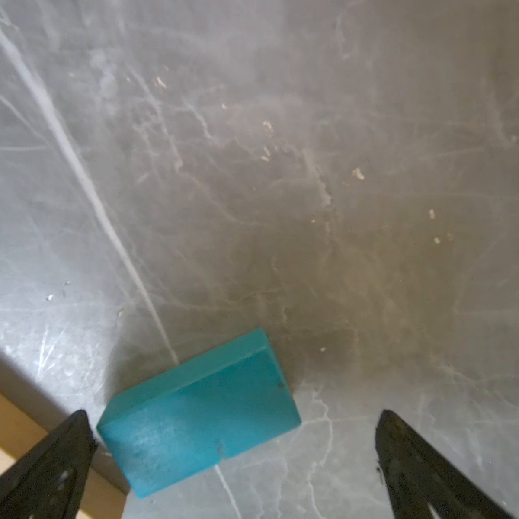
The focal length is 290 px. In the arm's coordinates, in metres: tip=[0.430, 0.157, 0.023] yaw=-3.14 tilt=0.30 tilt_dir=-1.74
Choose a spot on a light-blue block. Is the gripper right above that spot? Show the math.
Light-blue block: at (215, 406)
Spot straight below the gripper: (223, 425)
Gap right in the picture ≈ -0.003 m
Gap up in the picture ≈ 0.009 m
Picture right, in the arm's axes = (cos(yaw), sin(yaw)) = (cos(-3.14), sin(-3.14)) = (-1.000, -0.002)
Picture up, in the arm's axes = (-sin(yaw), cos(yaw)) = (0.002, -1.000)
Move = gap right * picture right + gap up * picture up = -0.003 * (-1.000, -0.002) + 0.009 * (0.002, -1.000) = (0.003, -0.009) m
New position = tip + move = (0.430, 0.157) + (0.003, -0.009) = (0.433, 0.148) m
Length of the move = sqrt(0.003^2 + (-0.009)^2) = 0.009 m
Lined up (within 0.02 m)? 0.009 < 0.02, so yes
